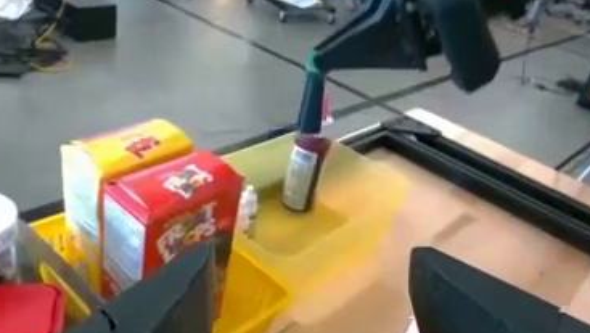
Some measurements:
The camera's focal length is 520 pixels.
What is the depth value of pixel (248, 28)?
154.7 in.
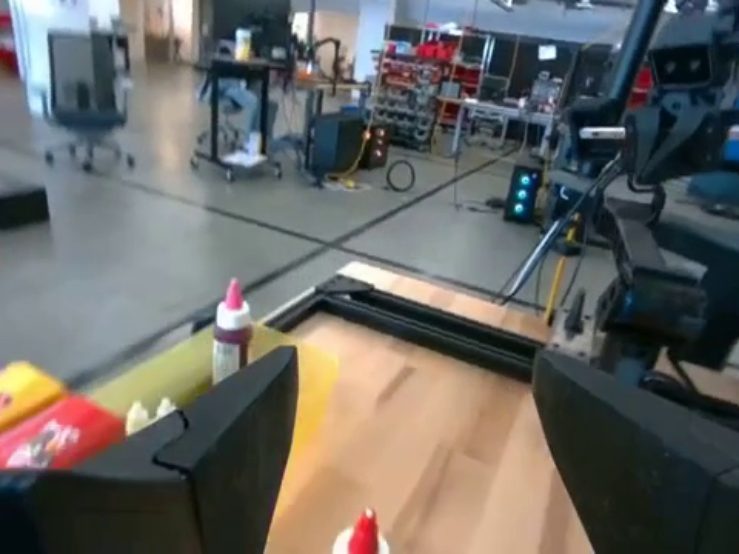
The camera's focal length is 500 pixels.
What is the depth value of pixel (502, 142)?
227.3 in.
